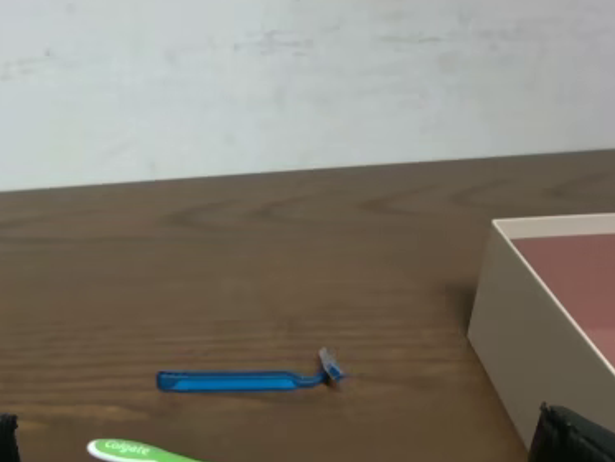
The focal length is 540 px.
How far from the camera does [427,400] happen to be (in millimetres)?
326

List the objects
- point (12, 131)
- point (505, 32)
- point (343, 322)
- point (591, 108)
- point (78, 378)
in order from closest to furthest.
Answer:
1. point (78, 378)
2. point (343, 322)
3. point (12, 131)
4. point (505, 32)
5. point (591, 108)

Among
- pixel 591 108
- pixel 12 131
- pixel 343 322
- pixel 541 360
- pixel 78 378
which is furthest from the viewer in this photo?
pixel 591 108

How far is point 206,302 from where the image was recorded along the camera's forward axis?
40.5 centimetres

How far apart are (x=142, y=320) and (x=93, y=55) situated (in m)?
0.291

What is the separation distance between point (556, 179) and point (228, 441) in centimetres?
48.0

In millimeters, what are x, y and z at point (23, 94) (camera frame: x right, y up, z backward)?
(-290, 139, -527)

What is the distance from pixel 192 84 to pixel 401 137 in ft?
0.794

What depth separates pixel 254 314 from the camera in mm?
394

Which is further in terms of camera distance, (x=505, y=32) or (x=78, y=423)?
(x=505, y=32)

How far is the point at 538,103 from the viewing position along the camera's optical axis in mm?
636

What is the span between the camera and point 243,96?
0.570m

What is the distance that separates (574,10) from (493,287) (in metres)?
0.408

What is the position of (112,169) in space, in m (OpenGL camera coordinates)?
(-0.217, 0.069, -0.582)

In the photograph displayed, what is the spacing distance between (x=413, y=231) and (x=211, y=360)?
0.238 metres

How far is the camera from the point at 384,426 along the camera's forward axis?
1.007ft

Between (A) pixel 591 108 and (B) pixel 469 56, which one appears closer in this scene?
(B) pixel 469 56

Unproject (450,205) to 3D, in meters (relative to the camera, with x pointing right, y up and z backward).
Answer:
(0.142, 0.025, -0.552)

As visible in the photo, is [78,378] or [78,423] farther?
[78,378]

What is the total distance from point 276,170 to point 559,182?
31.1 centimetres

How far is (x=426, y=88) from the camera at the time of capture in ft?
1.975

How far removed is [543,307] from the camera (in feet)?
0.922

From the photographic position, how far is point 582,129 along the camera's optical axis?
0.665 metres
